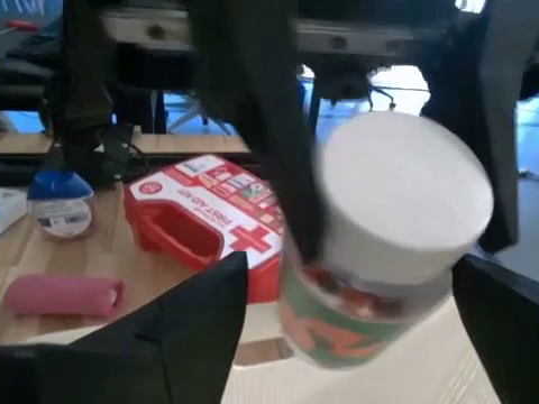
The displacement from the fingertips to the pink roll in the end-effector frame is 31.4 cm to the left, 17.3 cm down and 23.1 cm forward.
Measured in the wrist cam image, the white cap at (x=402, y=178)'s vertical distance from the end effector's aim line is 2.6 cm up.
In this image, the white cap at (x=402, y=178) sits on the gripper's right.
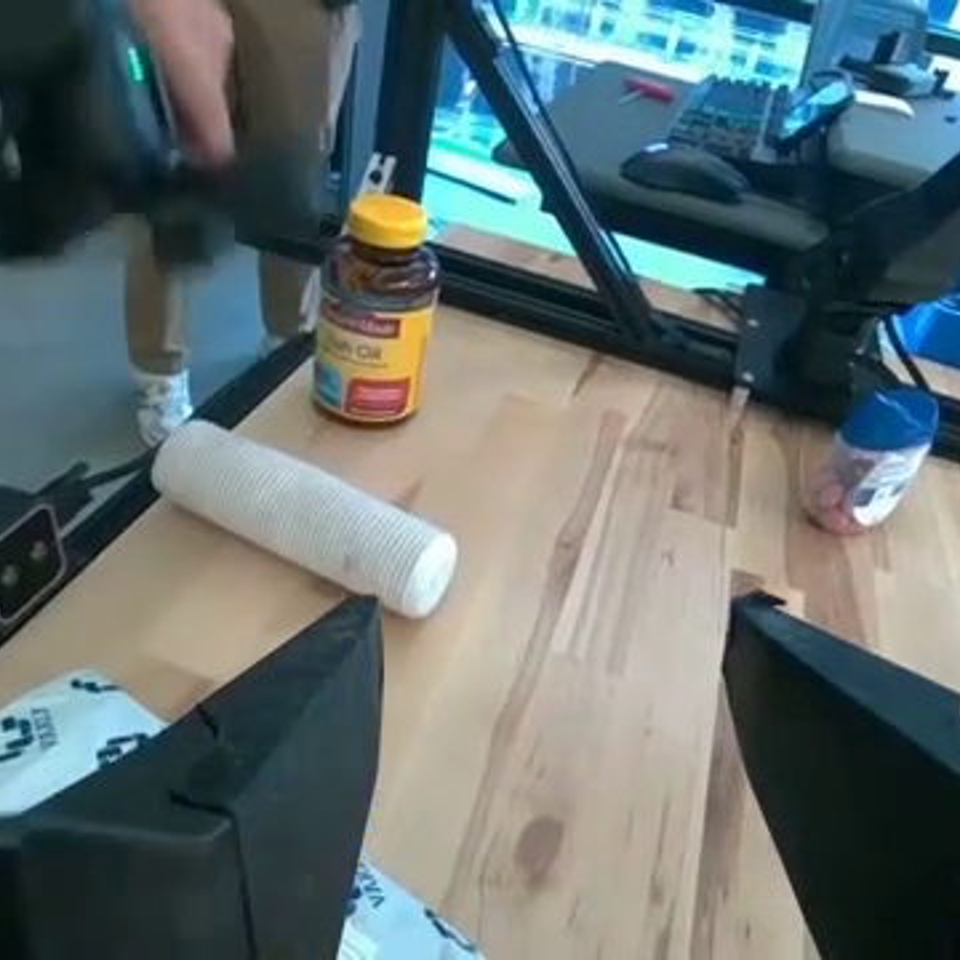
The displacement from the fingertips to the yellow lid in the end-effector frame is 6.7 cm to the left, 2.3 cm up and 43.5 cm forward.
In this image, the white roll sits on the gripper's left.
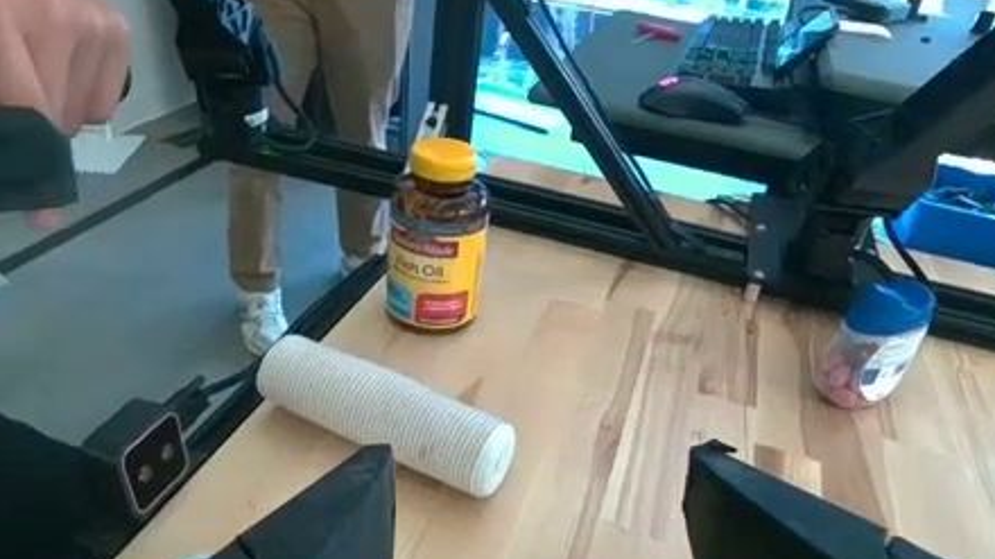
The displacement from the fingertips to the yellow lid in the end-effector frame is 3.6 cm to the left, 0.1 cm up and 42.8 cm forward.
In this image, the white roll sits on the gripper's left.
